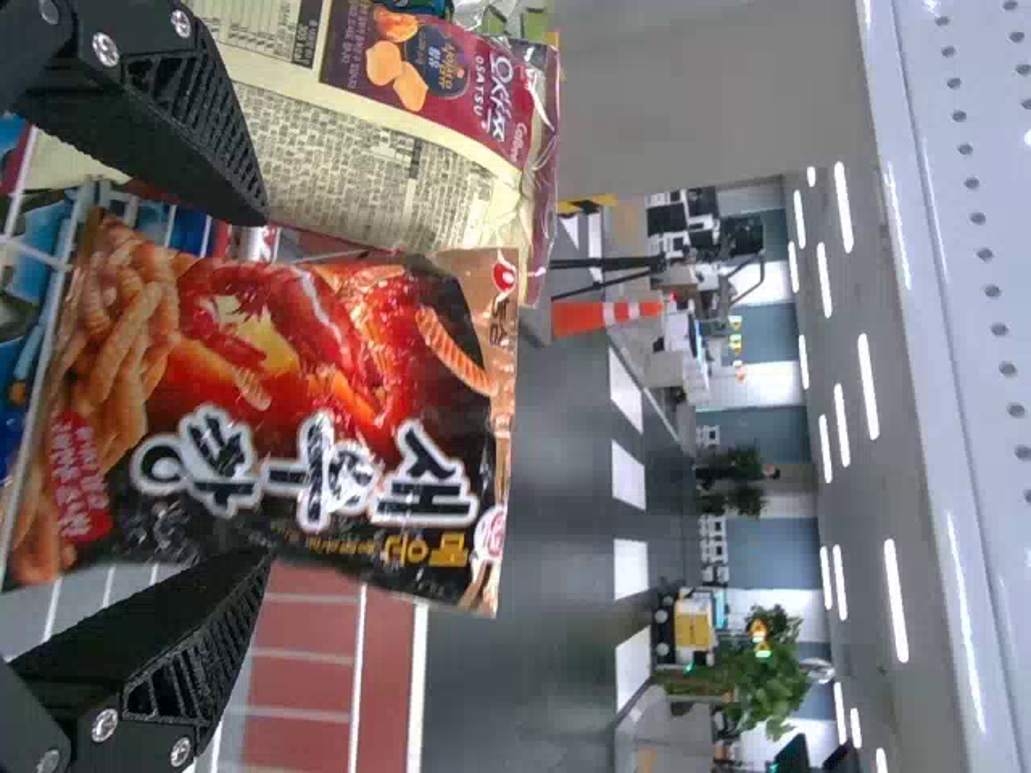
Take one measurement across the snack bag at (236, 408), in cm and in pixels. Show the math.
Real size: about 19.1 cm
Endpoints: (46, 396), (509, 427)
Size in the image = sqrt((509 - 46)^2 + (427 - 396)^2) = 464 px
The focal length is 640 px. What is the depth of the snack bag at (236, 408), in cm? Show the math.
Distance = focal length * real size / size in the image = 640 * 19.1 / 464 = 26.3 cm
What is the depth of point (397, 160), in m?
0.305
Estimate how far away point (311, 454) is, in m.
0.255
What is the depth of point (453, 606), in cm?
28.2
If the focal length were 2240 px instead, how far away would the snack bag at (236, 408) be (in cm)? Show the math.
Distance = focal length * real size / size in the image = 2240 * 19.1 / 464 = 92.2 cm
